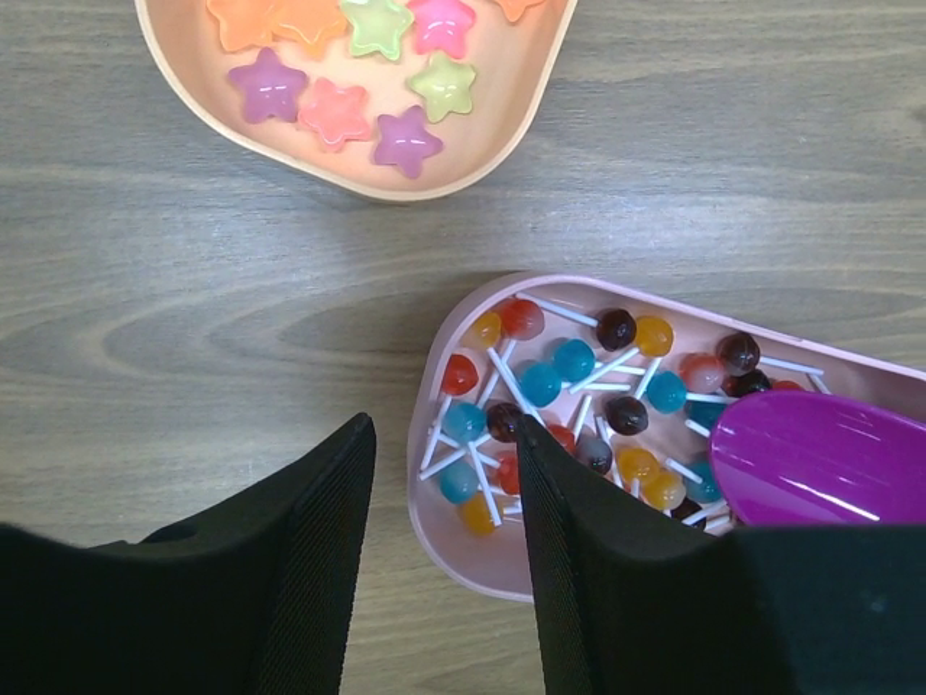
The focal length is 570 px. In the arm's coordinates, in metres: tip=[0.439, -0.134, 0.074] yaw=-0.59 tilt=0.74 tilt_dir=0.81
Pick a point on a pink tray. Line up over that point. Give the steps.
Pink tray: at (489, 563)
Spot straight below the gripper: (430, 394)
Offset right in the picture ≈ 0.017 m
Offset up in the picture ≈ -0.055 m
Picture right, in the arm's axes = (cos(yaw), sin(yaw)) = (cos(-0.59), sin(-0.59)) = (0.831, -0.556)
Picture up, in the arm's axes = (-sin(yaw), cos(yaw)) = (0.556, 0.831)
Move = offset right × picture right + offset up × picture up = 0.017 × (0.831, -0.556) + (-0.055) × (0.556, 0.831) = (-0.016, -0.055) m
New position = tip + move = (0.439, -0.134) + (-0.016, -0.055) = (0.423, -0.189) m
Length of the move = √((-0.016)² + (-0.055)²) = 0.057 m
Lined up before moving (within 0.02 m)? 0.057 ≥ 0.02, so no
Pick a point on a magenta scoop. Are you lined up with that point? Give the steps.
Magenta scoop: at (799, 456)
Spot straight below the gripper: (430, 394)
Offset right in the picture ≈ 0.111 m
Offset up in the picture ≈ -0.017 m
Picture right, in the arm's axes = (cos(yaw), sin(yaw)) = (cos(-0.59), sin(-0.59)) = (0.831, -0.556)
Picture up, in the arm's axes = (-sin(yaw), cos(yaw)) = (0.556, 0.831)
Move = offset right × picture right + offset up × picture up = 0.111 × (0.831, -0.556) + (-0.017) × (0.556, 0.831) = (0.083, -0.076) m
New position = tip + move = (0.439, -0.134) + (0.083, -0.076) = (0.522, -0.210) m
Length of the move = √(0.083² + (-0.076)²) = 0.113 m
Lined up (within 0.02 m)? 0.113 ≥ 0.02, so no
